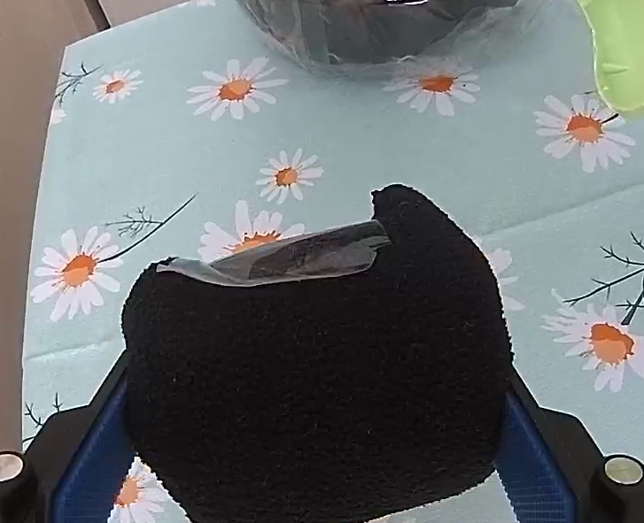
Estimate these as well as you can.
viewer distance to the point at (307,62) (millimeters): 330
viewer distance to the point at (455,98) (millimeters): 314
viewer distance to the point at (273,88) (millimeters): 343
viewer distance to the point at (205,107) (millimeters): 344
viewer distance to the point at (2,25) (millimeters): 684
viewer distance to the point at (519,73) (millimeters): 318
